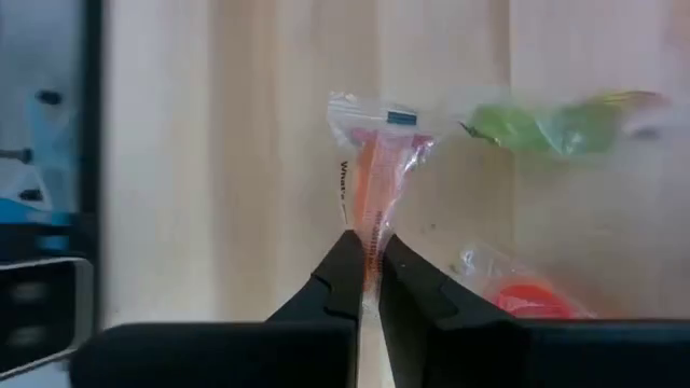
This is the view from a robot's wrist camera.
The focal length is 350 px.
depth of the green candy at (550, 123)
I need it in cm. Somewhere near 11.6 centimetres.
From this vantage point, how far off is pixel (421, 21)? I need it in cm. I'd estimate 13.0 centimetres.
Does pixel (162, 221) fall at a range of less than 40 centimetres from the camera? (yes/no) Yes.
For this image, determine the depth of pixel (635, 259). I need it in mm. Maybe 108 millimetres.
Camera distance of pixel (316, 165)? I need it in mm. Pixel (316, 165) sits about 140 millimetres away.
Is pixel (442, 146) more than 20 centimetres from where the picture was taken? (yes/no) No.
